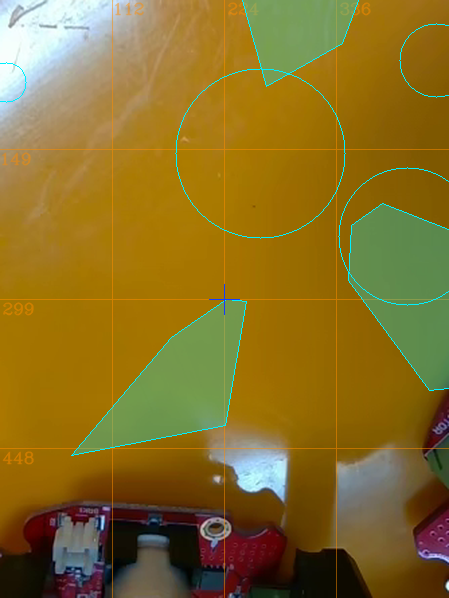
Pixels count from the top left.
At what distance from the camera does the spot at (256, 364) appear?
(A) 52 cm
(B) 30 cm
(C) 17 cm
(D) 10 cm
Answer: (D)
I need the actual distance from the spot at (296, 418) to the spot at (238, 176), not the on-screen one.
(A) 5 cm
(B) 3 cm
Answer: (A)
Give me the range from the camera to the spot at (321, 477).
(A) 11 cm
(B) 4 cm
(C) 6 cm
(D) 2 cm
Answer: (A)
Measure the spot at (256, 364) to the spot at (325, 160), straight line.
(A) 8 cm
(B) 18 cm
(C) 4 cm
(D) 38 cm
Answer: (C)
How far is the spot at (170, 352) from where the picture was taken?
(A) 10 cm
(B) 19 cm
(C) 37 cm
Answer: (A)
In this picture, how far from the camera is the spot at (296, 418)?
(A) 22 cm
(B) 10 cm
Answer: (B)
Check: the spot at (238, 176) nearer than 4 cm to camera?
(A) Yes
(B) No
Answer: (B)
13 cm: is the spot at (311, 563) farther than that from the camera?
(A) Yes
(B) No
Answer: (B)
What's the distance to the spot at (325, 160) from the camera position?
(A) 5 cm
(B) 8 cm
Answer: (B)
